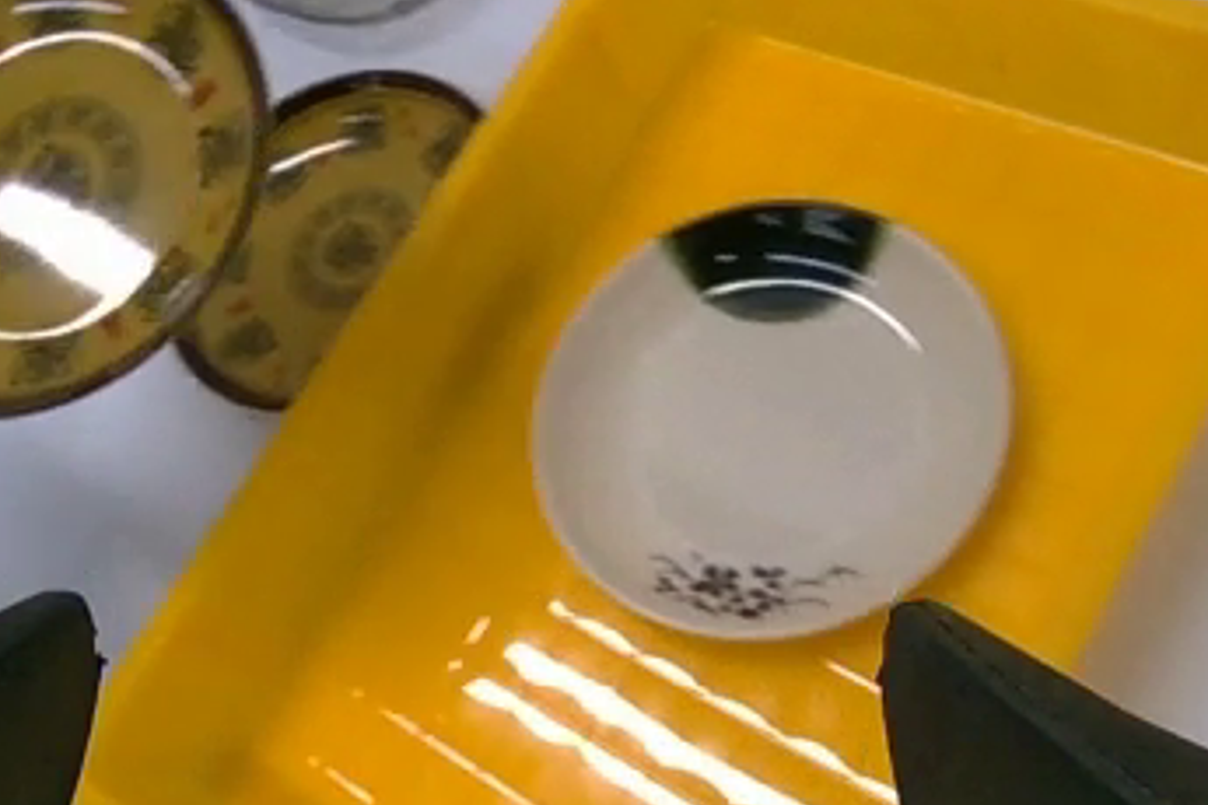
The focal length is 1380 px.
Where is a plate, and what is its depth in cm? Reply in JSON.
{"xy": [772, 400], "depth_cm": 44.6}
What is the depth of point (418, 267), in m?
0.451
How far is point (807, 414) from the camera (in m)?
0.439
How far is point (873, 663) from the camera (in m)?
0.408
